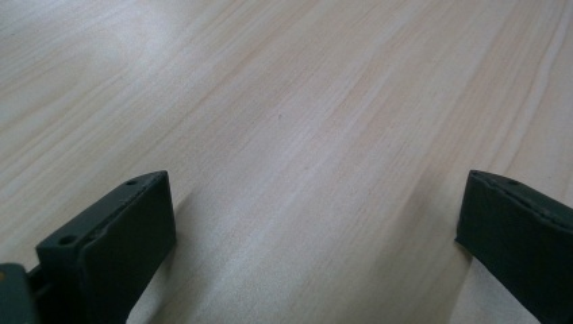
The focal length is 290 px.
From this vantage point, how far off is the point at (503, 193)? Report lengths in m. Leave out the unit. 0.070
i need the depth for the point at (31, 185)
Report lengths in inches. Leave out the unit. 4.2
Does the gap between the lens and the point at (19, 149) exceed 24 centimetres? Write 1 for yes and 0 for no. 0
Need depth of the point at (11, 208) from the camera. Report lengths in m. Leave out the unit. 0.103
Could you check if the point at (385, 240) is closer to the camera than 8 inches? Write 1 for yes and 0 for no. 1
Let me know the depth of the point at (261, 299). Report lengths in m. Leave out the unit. 0.090
